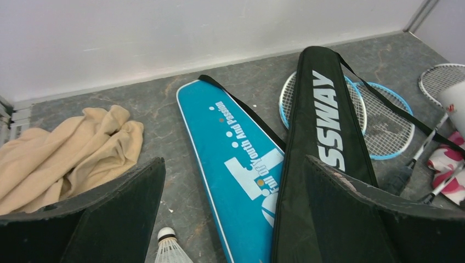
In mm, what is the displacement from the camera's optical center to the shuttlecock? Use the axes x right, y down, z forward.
[-101, 167, 344]
